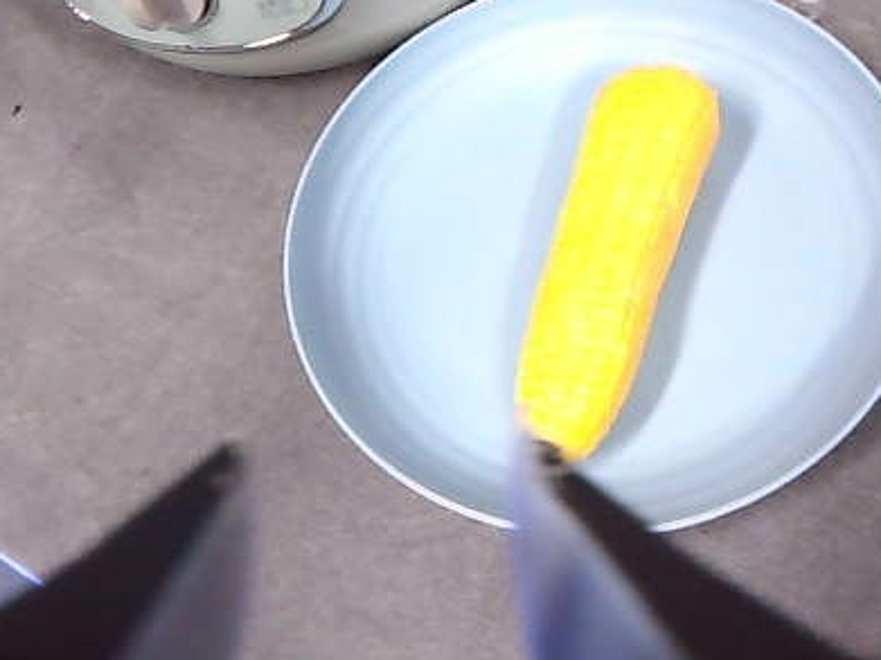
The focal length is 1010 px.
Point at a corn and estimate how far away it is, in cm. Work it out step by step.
Location: (652, 127)
Edge pixels: (552, 239), (663, 278)
Size in the image = √((663 - 552)² + (278 - 239)²) = 118 px
Physical size ≈ 3.5 cm
Depth = focal length × physical size / size in the image = 1010 × 3.5 / 118 = 30.0 cm
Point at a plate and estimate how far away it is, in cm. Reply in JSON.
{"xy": [431, 183], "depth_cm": 36.7}
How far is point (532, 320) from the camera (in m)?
0.303
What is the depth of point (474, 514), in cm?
29.0
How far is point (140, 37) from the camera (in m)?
0.365
